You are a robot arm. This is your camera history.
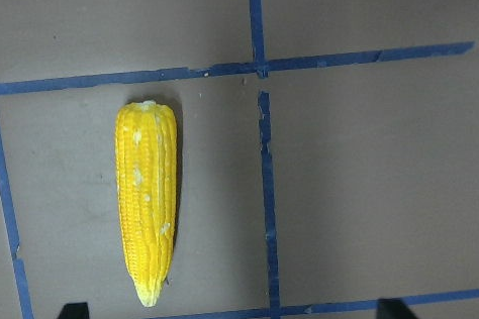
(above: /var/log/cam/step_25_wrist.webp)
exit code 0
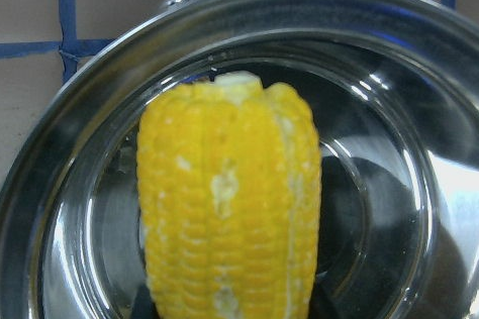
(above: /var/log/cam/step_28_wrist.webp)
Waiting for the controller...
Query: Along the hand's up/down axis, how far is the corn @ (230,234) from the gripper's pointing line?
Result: up by 1.4 inches
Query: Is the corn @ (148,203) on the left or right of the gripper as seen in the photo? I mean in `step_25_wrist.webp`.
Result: left
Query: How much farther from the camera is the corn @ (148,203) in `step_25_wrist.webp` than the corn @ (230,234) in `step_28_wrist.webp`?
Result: 10.4 inches
